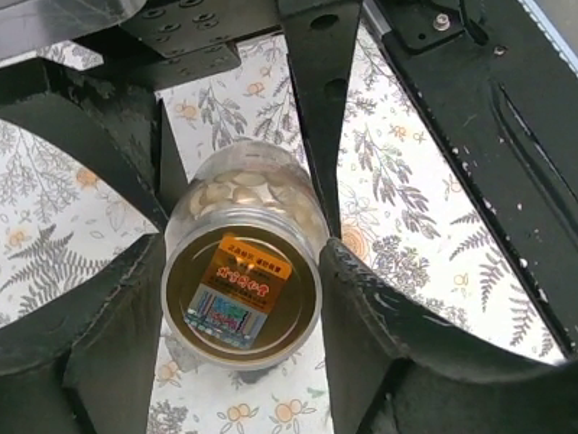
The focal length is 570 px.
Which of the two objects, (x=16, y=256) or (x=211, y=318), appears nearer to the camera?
(x=211, y=318)

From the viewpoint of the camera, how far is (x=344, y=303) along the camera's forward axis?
0.345 ft

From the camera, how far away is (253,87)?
0.50 m

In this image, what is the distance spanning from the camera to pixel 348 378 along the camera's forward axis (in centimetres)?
10.0

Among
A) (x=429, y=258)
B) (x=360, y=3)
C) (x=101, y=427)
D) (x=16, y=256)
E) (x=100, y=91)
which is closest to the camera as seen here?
(x=101, y=427)

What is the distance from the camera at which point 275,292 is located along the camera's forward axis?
0.14 metres

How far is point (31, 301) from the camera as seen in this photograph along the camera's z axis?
1.504ft

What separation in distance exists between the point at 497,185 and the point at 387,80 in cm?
12.6

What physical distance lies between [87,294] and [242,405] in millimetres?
347

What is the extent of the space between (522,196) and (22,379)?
44.7 centimetres

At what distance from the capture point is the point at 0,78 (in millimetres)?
138

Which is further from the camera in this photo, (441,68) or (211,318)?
(441,68)

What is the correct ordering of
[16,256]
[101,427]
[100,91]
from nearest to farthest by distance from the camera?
1. [101,427]
2. [100,91]
3. [16,256]

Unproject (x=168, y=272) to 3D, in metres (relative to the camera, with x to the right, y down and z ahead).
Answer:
(-0.029, 0.013, 0.136)

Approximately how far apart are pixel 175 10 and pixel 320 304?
0.08 meters

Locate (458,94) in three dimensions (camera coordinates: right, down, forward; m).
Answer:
(0.141, -0.102, 0.474)

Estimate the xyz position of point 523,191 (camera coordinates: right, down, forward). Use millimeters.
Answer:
(181, -20, 448)

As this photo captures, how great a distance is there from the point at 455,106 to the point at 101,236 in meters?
0.32

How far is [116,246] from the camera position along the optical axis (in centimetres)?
46.5

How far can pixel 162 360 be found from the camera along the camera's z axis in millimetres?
436

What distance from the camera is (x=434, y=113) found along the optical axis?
47.2cm

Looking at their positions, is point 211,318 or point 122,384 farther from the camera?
point 211,318

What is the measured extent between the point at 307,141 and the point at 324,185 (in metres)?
0.02
